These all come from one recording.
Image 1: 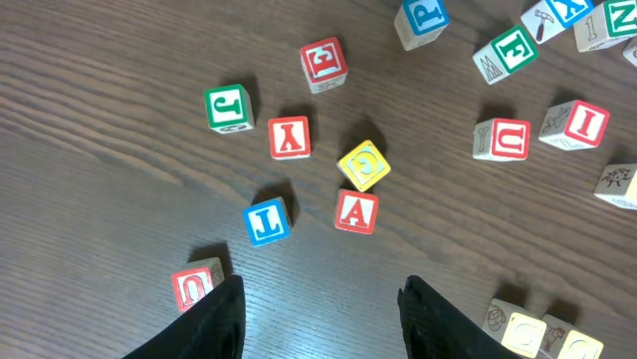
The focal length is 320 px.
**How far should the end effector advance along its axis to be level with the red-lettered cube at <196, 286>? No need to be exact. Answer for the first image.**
115 mm

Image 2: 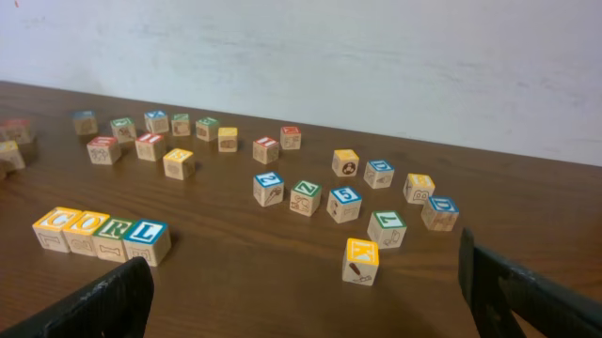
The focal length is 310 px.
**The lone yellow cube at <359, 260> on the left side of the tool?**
no

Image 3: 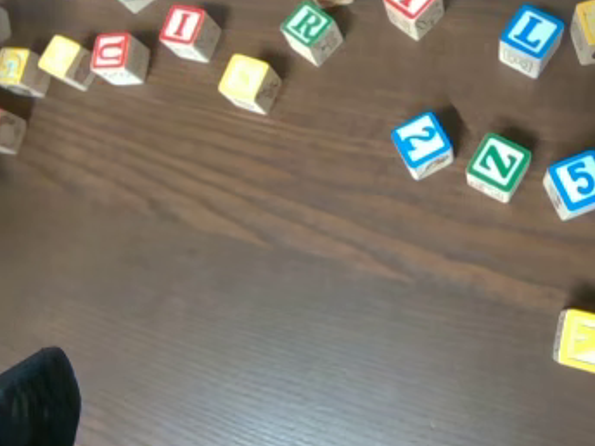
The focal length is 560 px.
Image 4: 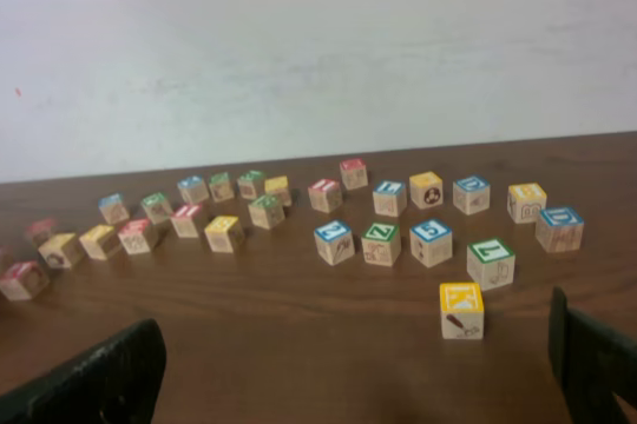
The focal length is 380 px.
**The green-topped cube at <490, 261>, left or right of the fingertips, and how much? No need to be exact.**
117 mm to the right

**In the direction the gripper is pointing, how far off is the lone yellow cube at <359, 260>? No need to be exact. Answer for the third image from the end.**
153 mm

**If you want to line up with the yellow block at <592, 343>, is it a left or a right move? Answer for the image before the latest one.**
right

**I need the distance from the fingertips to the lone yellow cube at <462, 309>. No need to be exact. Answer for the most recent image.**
206 mm

